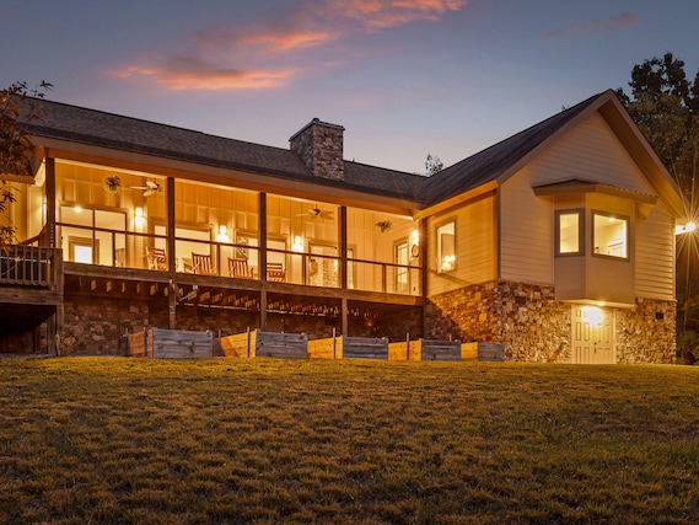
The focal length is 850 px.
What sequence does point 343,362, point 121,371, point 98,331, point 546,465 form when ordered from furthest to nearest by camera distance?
point 98,331, point 343,362, point 121,371, point 546,465

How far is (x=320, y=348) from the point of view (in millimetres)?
18257

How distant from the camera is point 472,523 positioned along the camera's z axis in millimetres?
7678

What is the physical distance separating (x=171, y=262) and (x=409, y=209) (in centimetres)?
739

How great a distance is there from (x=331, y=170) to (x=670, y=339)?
1089cm

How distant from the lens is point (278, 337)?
56.1 ft

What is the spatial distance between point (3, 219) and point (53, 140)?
3358 mm

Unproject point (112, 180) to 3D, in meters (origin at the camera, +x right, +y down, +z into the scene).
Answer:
(-5.81, -2.02, 20.70)

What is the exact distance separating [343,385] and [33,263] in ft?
26.3

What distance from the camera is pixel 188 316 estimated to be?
864 inches

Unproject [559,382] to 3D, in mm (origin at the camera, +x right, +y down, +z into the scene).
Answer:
(3649, 2092, 14826)

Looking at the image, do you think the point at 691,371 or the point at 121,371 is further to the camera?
the point at 691,371

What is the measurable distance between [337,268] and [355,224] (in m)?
1.97

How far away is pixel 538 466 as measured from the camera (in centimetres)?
921

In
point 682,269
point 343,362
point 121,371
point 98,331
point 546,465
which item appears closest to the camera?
point 546,465

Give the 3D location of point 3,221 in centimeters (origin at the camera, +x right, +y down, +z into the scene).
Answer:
(-837, -98, 2037)

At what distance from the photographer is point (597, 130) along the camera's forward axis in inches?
935

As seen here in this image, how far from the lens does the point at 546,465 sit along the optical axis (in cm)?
926

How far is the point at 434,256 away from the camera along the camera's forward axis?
23.8 meters

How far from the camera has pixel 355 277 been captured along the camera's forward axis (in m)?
25.9

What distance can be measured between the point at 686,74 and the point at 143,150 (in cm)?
2957

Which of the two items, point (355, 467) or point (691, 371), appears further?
point (691, 371)

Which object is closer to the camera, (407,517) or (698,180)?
(407,517)
